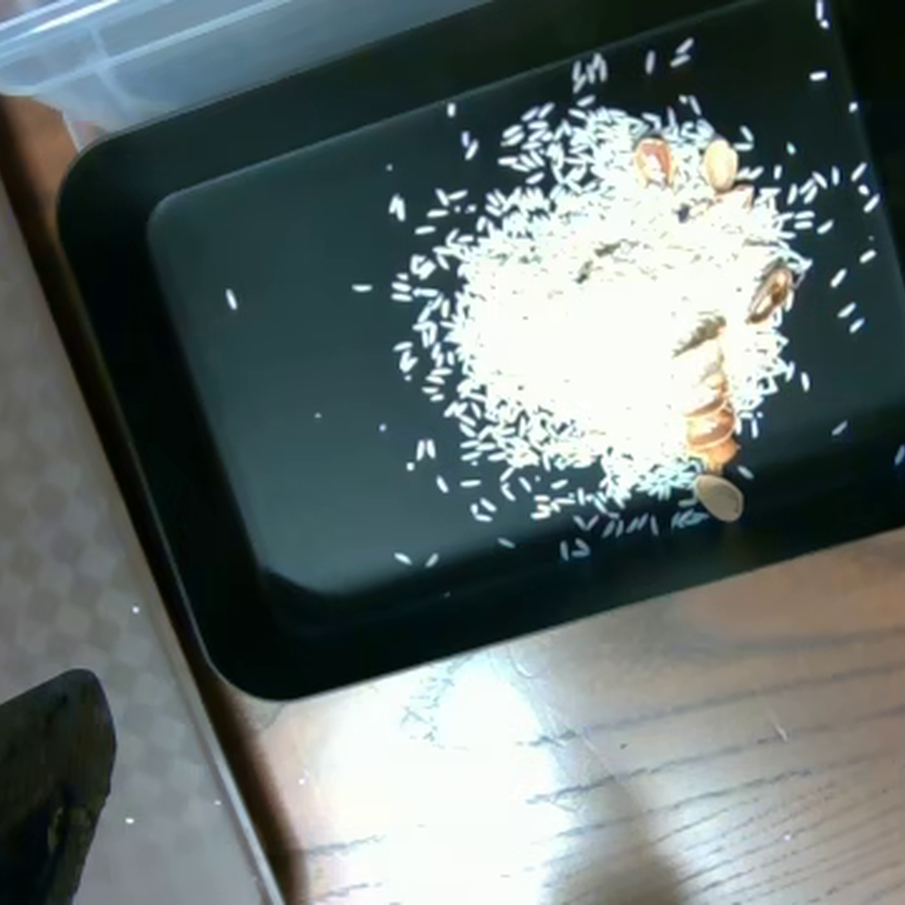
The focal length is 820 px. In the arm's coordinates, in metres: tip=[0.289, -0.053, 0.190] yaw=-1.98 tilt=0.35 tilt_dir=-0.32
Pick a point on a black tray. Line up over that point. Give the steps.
Black tray: pixel (222, 202)
Spot straight below the gripper: (523, 501)
Gap right in the picture ≈ -0.107 m
Gap up in the picture ≈ 0.106 m
Picture right, in the arm's axes = (cos(yaw), sin(yaw)) = (cos(-1.98), sin(-1.98)) = (-0.398, -0.917)
Picture up, in the arm's axes = (-sin(yaw), cos(yaw)) = (0.917, -0.398)
Move = gap right × picture right + gap up × picture up = -0.107 × (-0.398, -0.917) + 0.106 × (0.917, -0.398) = (0.140, 0.056) m
Goal = tip + move = (0.289, -0.053) + (0.140, 0.056) = (0.429, 0.003) m
Length of the move = √(0.140² + 0.056²) = 0.151 m
Already lined up (within 0.02 m)? 0.151 ≥ 0.02, so no
